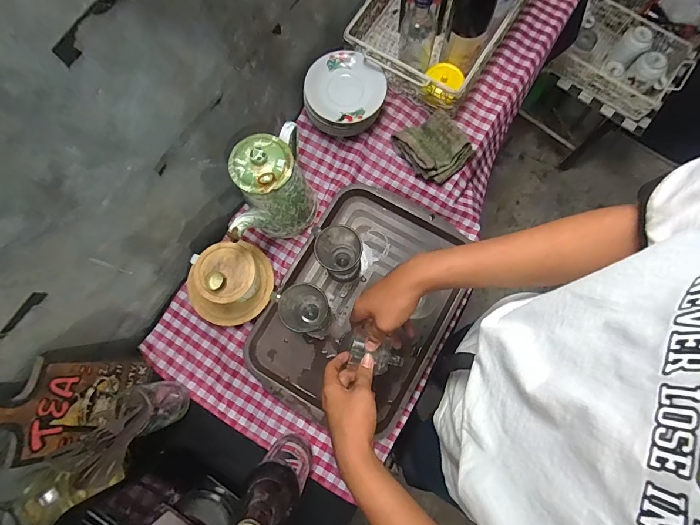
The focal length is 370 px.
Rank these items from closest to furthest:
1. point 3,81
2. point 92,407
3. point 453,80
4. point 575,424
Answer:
point 575,424, point 3,81, point 92,407, point 453,80

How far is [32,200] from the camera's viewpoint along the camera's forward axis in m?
0.385

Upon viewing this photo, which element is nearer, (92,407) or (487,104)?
(92,407)

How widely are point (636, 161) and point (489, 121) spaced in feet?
4.234

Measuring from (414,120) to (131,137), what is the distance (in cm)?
51.2

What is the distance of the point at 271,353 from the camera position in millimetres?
691

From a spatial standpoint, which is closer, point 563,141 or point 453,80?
point 453,80

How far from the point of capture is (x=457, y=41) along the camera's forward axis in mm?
674

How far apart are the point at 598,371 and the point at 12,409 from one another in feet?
2.159

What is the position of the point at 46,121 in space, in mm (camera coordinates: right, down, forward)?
(-290, -134, 355)

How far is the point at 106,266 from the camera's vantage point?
53.1 cm

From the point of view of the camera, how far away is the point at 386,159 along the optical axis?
0.739 metres

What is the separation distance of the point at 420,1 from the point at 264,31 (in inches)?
9.84

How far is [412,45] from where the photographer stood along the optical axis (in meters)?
0.704

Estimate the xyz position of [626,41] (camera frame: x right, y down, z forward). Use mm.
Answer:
(820, -656, 1103)

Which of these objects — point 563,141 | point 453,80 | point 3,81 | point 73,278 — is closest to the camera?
point 3,81

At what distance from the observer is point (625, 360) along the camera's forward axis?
0.244 metres

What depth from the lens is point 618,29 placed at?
1200 millimetres

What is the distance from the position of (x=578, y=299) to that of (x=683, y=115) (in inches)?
61.58

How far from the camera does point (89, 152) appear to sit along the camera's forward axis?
41.1 cm

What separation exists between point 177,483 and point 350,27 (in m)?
0.866

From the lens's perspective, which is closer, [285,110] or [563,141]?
[285,110]

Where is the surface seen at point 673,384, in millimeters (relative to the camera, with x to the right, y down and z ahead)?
(177, 67, 204)
